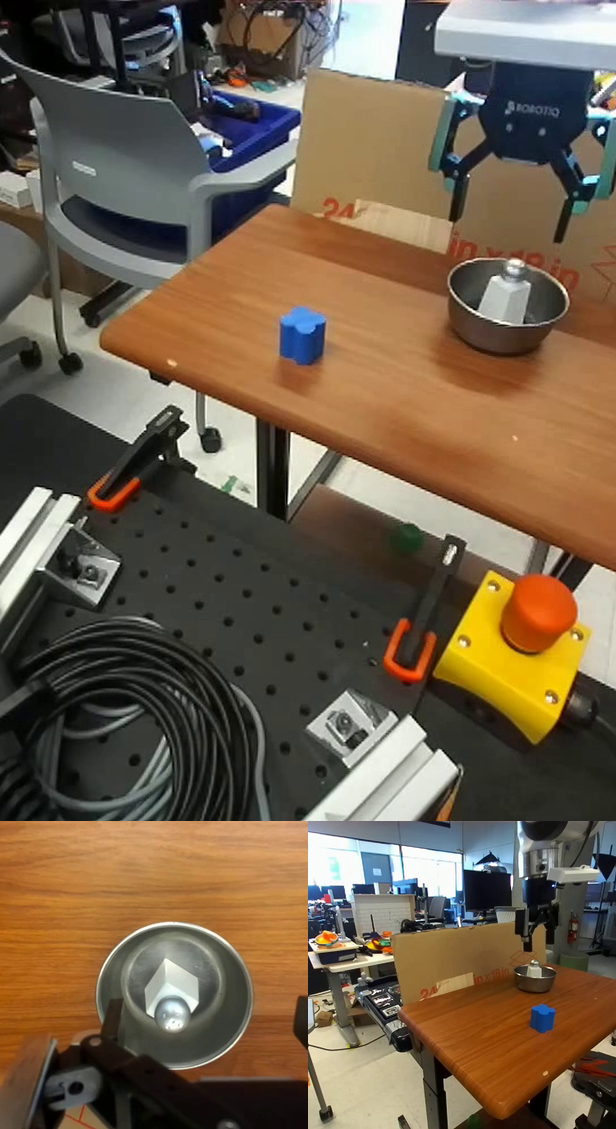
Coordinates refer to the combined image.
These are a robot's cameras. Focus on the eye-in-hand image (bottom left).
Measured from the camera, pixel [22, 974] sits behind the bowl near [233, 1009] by 42 millimeters.
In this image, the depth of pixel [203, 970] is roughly 276 millimeters.
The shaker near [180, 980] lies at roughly 265 millimeters from the camera.
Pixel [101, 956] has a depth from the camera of 287 millimeters.
